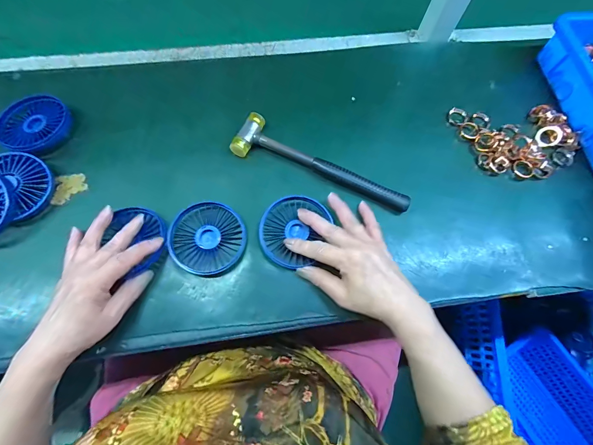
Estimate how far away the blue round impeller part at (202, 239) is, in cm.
36.4
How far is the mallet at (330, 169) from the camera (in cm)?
39.8
